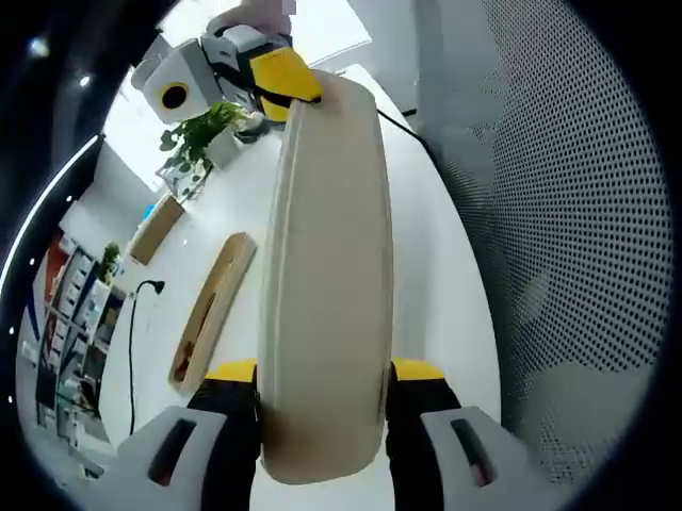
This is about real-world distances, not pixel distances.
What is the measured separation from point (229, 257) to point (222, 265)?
17 millimetres

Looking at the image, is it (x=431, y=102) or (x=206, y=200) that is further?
(x=206, y=200)

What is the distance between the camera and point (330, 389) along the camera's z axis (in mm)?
73

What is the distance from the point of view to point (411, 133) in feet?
0.93

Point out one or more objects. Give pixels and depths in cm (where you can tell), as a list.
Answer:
- white table (442, 277): 15.9 cm
- potted plant (200, 133): 70.7 cm
- long cream case lid (325, 266): 8.4 cm
- black cable (133, 319)
- tray (213, 303): 24.1 cm
- wooden block (157, 227): 69.7 cm

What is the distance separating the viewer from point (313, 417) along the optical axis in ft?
0.23

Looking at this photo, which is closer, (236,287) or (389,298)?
(389,298)

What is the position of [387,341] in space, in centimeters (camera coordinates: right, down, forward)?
(2.3, 3.5, 8.8)

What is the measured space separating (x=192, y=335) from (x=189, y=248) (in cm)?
30.2

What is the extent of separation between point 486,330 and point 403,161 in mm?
226

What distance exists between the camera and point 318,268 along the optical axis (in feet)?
0.27

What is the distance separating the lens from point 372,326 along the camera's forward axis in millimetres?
85

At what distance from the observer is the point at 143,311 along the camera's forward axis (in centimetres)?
44.6

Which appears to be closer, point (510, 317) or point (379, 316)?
point (379, 316)

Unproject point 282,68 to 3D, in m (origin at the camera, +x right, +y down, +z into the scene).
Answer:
(-0.026, -0.102, 0.088)

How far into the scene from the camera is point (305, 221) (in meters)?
0.09

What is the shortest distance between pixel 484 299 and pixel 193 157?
96.2 cm

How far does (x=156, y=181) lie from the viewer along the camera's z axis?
306.1 cm
